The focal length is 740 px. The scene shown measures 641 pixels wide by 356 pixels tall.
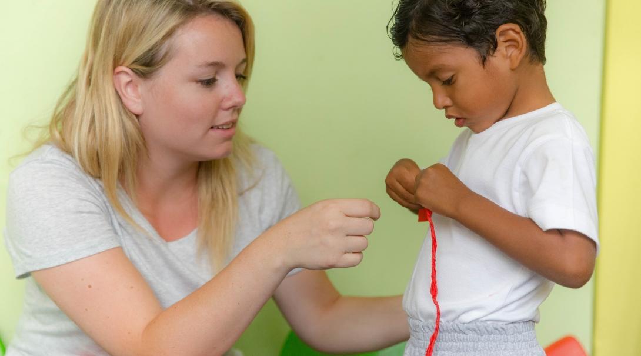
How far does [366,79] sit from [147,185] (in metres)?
0.63

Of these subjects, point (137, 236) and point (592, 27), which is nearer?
point (137, 236)

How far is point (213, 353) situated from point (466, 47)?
581 millimetres

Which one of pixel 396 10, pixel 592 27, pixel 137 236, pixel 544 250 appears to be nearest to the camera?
pixel 544 250

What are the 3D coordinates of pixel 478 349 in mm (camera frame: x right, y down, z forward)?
(215, 232, 1002)

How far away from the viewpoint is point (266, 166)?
59.8 inches

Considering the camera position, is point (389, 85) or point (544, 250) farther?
point (389, 85)

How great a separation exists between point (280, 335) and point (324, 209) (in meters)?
0.88

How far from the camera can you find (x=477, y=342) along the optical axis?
1003mm

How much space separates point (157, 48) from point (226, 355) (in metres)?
0.61

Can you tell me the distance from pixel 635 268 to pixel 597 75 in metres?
0.47

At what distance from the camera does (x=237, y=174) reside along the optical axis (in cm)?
150

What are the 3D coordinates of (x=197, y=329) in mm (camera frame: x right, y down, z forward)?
(-180, 223, 1086)

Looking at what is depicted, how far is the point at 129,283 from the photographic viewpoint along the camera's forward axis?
1.17m

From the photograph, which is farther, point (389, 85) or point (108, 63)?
point (389, 85)

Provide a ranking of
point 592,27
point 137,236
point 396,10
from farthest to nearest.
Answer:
1. point 592,27
2. point 137,236
3. point 396,10

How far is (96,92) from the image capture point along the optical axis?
1.30m

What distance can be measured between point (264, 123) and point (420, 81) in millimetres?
386

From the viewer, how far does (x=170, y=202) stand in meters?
1.42

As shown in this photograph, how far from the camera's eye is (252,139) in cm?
157

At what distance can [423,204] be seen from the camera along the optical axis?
3.33 feet

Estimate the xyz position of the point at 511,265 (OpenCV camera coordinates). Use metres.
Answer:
(0.26, 0.12, 1.00)

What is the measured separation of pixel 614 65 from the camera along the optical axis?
1737mm
